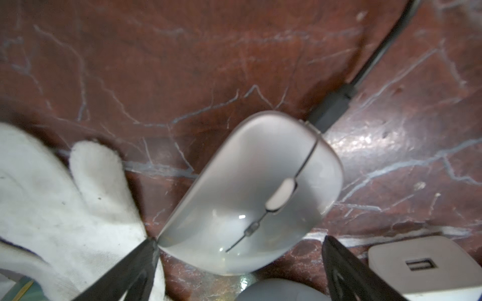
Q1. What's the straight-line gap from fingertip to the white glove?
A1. around 10.4cm

